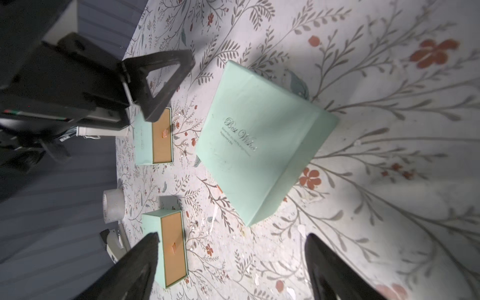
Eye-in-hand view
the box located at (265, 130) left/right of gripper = Right
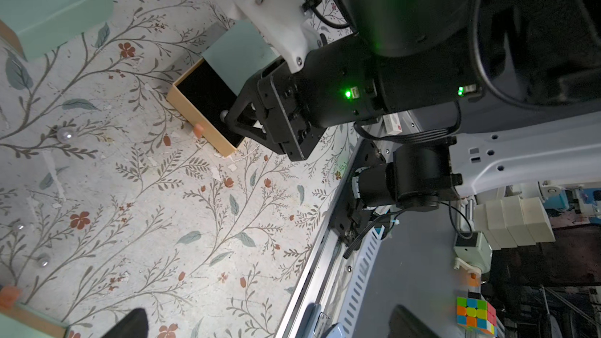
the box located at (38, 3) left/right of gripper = Left
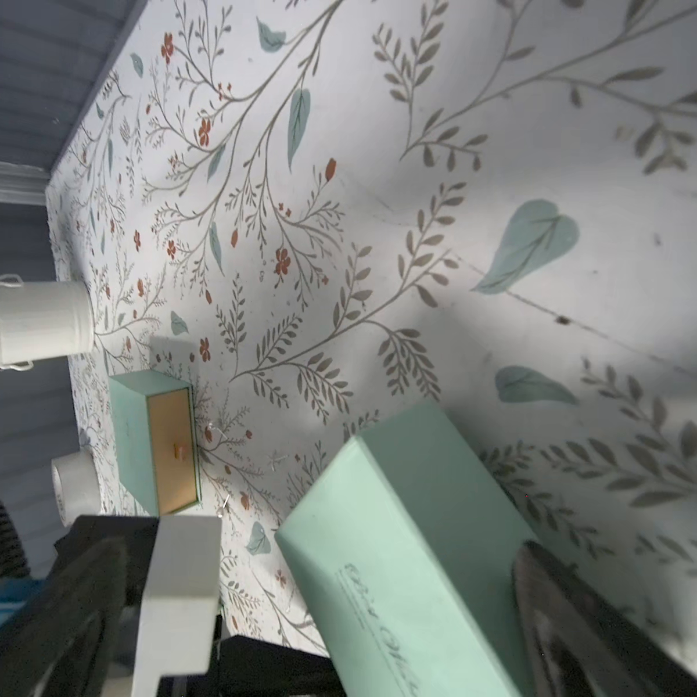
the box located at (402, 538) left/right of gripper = Right
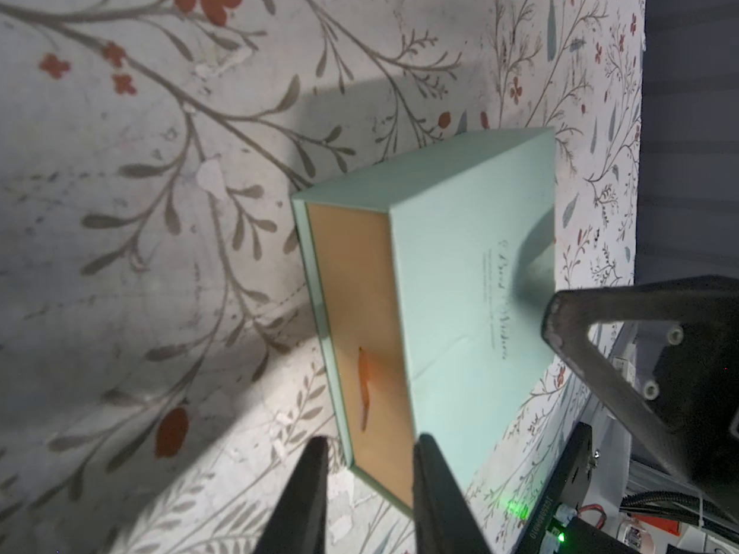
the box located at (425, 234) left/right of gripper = Right
